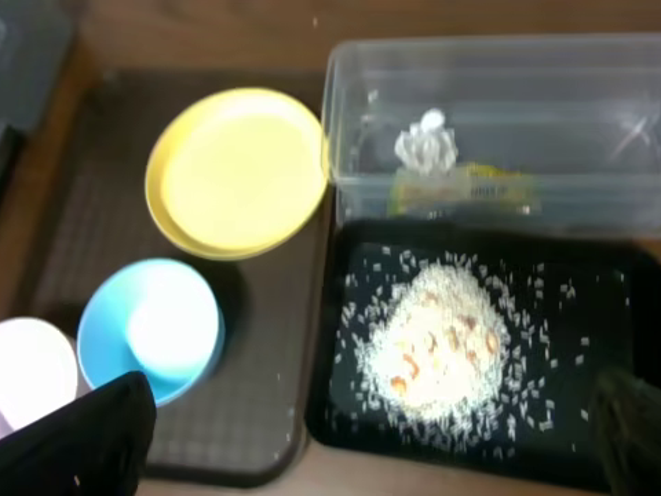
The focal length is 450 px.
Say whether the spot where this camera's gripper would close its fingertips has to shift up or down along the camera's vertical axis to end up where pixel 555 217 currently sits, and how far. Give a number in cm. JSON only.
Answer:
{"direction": "up", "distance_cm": 6.1}

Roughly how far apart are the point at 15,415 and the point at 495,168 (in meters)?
0.489

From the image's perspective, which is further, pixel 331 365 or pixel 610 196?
pixel 331 365

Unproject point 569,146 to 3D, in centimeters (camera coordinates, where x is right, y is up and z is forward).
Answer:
(23.5, 10.0, 42.0)

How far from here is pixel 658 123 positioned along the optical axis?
0.403 meters

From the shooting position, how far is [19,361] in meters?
0.414

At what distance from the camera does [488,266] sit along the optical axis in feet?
1.298

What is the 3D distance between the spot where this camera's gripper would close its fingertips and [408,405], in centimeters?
29.6

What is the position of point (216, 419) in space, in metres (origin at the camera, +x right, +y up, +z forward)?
(-0.097, -0.147, 0.392)

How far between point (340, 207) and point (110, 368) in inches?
9.70

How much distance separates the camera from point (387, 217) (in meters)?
0.399

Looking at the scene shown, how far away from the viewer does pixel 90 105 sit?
0.529 meters

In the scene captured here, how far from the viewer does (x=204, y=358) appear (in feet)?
1.334

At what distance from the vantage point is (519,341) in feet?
1.213

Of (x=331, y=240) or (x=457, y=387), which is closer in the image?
(x=457, y=387)

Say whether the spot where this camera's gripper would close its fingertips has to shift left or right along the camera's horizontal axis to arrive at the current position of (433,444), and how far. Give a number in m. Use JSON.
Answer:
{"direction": "right", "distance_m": 0.077}

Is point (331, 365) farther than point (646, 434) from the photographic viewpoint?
Yes

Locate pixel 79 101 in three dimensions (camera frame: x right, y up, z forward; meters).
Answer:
(-0.289, 0.170, 0.534)

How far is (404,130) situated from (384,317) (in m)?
0.192

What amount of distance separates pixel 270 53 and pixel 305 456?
1.403ft

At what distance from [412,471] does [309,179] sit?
27.9cm

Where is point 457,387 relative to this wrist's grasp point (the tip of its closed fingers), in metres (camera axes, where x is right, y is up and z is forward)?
(0.100, -0.082, 0.270)

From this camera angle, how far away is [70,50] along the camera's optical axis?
0.571 meters

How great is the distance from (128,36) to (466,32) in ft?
1.337

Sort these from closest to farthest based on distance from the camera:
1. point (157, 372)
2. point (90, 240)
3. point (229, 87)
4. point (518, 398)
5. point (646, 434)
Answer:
point (646, 434) → point (518, 398) → point (157, 372) → point (90, 240) → point (229, 87)

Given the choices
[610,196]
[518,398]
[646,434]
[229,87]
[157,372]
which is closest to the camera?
[646,434]

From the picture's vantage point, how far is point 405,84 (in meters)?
0.410
